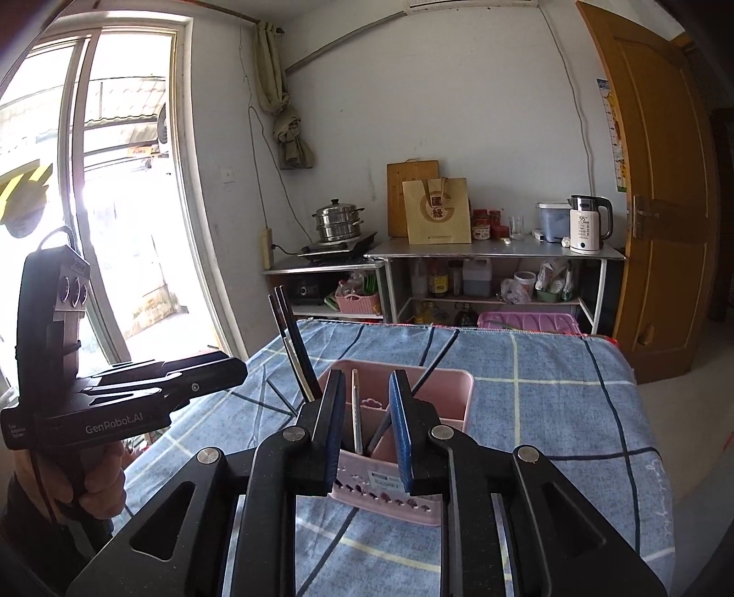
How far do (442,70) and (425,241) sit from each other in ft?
3.40

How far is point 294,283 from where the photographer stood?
5.394 feet

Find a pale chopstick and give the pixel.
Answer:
(356, 409)

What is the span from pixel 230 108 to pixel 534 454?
176.5 centimetres

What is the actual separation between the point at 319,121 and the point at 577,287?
1.83 metres

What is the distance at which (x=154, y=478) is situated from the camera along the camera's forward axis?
0.930ft

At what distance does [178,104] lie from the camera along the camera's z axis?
3.041 feet

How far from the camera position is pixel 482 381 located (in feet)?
1.37

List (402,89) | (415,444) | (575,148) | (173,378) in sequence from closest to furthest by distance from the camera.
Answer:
(415,444)
(173,378)
(575,148)
(402,89)

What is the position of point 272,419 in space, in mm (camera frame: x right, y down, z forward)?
(-148, 177, 409)

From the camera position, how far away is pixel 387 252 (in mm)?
1268

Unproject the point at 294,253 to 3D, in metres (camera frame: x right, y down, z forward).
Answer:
(-0.439, -0.339, 1.693)

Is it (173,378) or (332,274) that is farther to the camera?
(332,274)

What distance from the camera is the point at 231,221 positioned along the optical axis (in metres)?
1.31

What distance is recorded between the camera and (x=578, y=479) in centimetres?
20.6

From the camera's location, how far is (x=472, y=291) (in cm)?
145.3

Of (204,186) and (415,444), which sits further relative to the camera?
(204,186)

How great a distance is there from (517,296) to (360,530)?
1390 millimetres
